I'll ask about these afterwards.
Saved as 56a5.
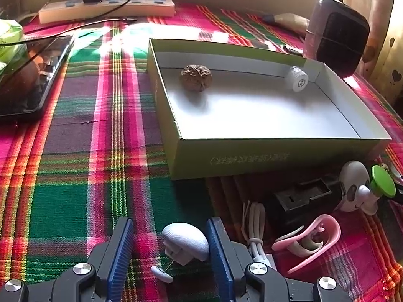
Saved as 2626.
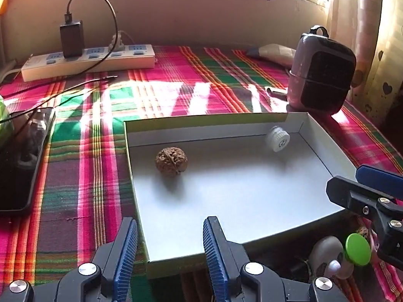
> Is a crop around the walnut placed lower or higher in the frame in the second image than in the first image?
Lower.
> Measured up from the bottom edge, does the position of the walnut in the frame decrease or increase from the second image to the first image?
Increase.
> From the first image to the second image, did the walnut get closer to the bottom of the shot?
Yes.
